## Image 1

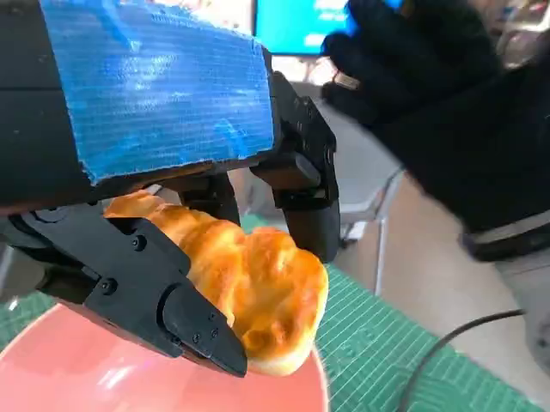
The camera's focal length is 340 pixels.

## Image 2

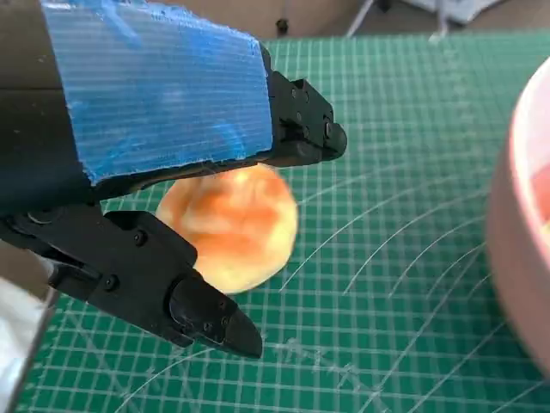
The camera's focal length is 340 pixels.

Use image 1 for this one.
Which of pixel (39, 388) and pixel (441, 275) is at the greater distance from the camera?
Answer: It would be pixel (441, 275).
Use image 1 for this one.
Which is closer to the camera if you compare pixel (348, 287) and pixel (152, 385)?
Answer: I'd say pixel (152, 385).
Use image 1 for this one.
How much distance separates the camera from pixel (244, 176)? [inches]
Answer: 49.0 inches or so.
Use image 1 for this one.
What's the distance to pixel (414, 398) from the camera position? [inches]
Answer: Around 11.9 inches.
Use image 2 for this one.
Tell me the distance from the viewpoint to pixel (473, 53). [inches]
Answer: Roughly 10.8 inches.
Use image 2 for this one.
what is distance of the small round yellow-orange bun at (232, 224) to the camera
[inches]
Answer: About 6.5 inches.
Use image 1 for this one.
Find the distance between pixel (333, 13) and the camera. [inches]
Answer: Around 43.7 inches.
